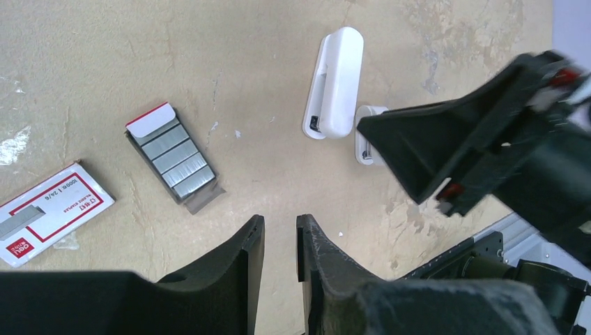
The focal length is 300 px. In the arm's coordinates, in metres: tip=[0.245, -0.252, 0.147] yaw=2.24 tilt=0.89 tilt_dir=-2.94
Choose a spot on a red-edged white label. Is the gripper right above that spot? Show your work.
Red-edged white label: pixel (144, 125)
Going straight down, the gripper lands at: (217, 191)
Gap right in the image ≈ -0.056 m
Gap up in the image ≈ 0.053 m
Image right, in the arm's axes = (cos(yaw), sin(yaw)) = (cos(2.24), sin(2.24)) = (-0.620, 0.784)
Image up, in the arm's axes = (-sin(yaw), cos(yaw)) = (-0.784, -0.620)
Move = gap right × image right + gap up × image up = -0.056 × (-0.620, 0.784) + 0.053 × (-0.784, -0.620) = (-0.007, -0.077) m
New position = tip + move = (0.245, -0.252) + (-0.007, -0.077) = (0.238, -0.329) m
Length of the move = √((-0.007)² + (-0.077)²) = 0.077 m
Lined up (within 0.02 m)? 0.077 ≥ 0.02, so no
